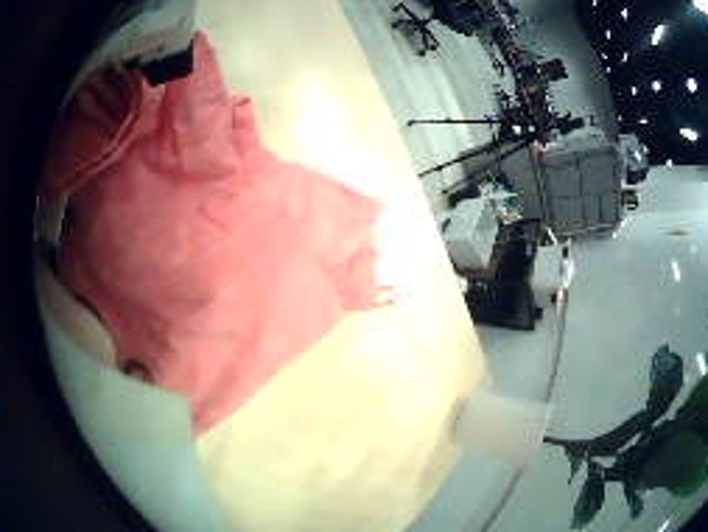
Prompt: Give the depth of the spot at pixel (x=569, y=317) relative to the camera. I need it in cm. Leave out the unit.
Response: 82.2

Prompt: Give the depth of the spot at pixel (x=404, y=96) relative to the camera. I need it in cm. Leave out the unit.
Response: 132.1

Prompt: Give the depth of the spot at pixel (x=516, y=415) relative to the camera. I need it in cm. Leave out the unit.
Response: 31.5

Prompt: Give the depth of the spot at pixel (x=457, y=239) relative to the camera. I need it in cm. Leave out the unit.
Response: 111.3

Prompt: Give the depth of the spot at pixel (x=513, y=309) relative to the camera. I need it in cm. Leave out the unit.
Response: 108.0

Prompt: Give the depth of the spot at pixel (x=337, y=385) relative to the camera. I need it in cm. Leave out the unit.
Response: 25.2

